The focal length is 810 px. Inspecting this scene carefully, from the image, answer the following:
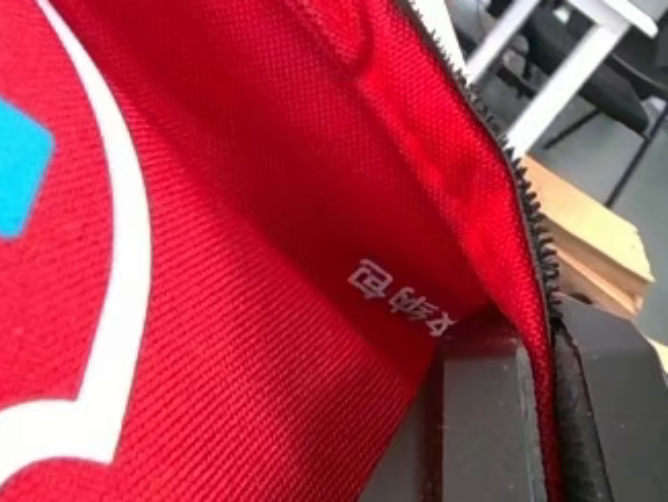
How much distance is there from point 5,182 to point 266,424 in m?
0.038

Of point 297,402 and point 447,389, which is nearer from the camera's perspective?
point 447,389

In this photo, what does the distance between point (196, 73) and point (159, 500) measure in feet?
0.165

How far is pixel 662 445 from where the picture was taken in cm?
6.4

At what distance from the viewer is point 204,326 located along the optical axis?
0.323 ft

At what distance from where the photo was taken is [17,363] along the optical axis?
8.0 cm

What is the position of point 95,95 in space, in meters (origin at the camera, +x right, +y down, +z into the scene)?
(-0.029, -0.019, 0.104)

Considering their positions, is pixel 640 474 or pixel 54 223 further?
pixel 54 223

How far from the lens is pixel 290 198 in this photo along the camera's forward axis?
0.348 feet

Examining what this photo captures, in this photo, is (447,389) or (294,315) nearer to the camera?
(447,389)

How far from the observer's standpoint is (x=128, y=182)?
0.329 feet

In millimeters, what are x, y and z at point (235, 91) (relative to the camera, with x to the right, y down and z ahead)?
(-12, -19, 101)

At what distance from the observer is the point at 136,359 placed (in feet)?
0.294

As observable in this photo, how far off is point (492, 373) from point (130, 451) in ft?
0.121

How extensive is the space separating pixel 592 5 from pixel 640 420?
1.130m

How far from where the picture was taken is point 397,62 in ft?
0.292

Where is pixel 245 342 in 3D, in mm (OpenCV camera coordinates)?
(-10, 11, 102)

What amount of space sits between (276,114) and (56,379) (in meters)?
0.039

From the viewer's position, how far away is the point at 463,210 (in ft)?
0.286

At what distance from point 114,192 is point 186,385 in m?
0.024

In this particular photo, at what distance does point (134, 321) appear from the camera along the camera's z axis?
0.092m
